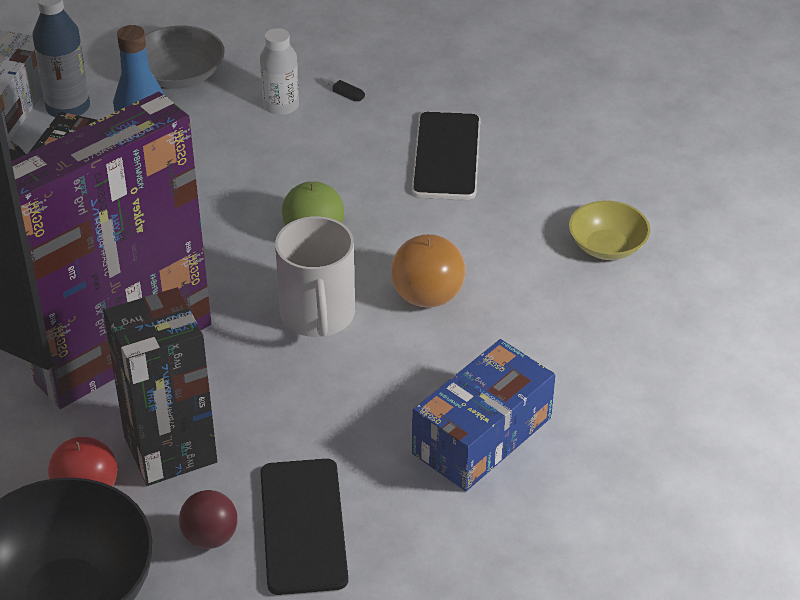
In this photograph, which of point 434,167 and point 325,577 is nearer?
point 325,577

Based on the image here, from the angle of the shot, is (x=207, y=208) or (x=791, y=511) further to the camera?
(x=207, y=208)

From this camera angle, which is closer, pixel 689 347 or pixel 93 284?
pixel 93 284

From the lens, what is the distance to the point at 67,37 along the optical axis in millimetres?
2049

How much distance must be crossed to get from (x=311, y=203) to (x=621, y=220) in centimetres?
36.4

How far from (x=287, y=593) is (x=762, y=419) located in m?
0.54

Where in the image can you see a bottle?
(60,60)

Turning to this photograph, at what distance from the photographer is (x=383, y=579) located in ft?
5.29

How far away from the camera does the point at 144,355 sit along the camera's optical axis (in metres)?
1.57

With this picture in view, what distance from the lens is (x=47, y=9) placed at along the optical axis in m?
2.02

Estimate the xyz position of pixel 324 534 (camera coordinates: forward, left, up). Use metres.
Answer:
(1.642, 0.074, -0.229)

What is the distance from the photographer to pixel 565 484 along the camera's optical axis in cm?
169.8

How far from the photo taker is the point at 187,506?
161.3cm

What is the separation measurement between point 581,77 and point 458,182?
0.909ft

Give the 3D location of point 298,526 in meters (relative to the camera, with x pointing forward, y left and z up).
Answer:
(1.649, 0.099, -0.222)

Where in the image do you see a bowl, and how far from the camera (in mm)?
[183, 55], 2213 mm

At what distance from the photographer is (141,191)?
1.67 meters

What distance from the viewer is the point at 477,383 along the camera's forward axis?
170.4cm
